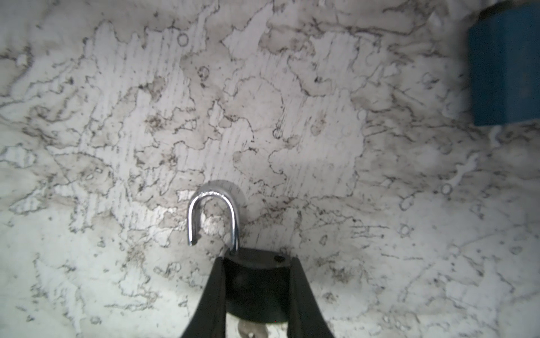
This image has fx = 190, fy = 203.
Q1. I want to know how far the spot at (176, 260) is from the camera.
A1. 10.0 centimetres.

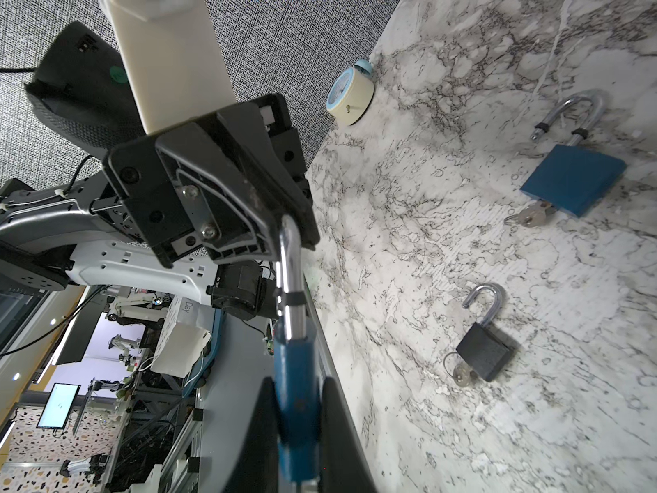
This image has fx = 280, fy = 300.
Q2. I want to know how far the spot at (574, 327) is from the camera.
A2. 19.6 centimetres.

